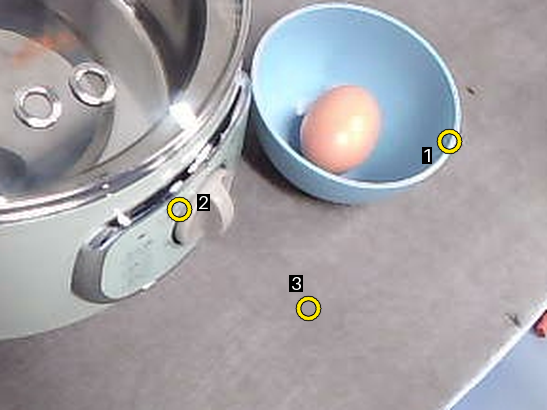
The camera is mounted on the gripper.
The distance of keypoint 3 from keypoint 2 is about 13 centimeters.
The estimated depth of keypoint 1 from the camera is 46 centimeters.
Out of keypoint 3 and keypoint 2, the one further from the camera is keypoint 3.
